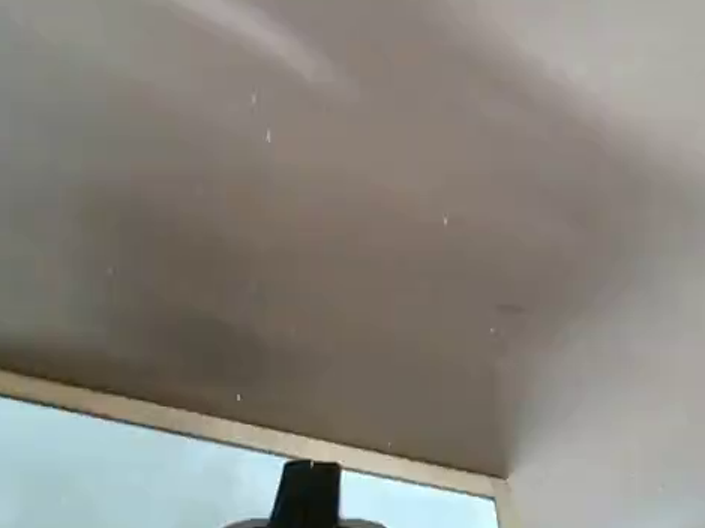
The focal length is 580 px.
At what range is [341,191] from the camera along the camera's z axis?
19.1 cm

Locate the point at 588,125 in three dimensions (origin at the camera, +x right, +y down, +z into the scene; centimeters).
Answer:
(7.0, -4.1, 17.4)

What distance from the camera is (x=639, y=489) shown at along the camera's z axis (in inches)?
12.50

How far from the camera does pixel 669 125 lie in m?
0.173

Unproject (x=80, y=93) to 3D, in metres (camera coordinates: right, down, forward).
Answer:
(-0.080, -0.050, 0.170)

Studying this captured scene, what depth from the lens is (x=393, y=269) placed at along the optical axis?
0.699 feet

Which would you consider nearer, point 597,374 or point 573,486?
point 597,374

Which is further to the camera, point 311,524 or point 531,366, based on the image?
point 531,366

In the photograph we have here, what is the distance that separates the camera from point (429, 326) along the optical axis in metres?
0.233

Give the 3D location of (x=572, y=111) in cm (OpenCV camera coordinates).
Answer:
(6.4, -4.4, 17.1)

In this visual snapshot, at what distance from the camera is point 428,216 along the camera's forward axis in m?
0.197

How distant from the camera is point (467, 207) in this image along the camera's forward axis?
0.195 metres

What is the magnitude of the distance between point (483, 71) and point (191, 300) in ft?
0.446

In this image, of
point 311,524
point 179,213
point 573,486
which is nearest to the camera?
point 311,524

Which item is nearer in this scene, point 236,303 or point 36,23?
point 36,23

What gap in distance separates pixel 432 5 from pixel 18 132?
0.424ft

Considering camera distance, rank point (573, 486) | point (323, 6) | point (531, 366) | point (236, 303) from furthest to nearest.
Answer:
1. point (573, 486)
2. point (531, 366)
3. point (236, 303)
4. point (323, 6)

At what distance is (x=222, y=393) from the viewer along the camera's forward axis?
0.872 ft

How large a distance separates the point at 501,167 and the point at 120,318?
0.158 m

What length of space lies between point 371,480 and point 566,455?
0.101m

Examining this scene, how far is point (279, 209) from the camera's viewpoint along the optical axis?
196mm

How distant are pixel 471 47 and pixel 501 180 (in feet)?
0.148

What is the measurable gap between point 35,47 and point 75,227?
0.064 meters
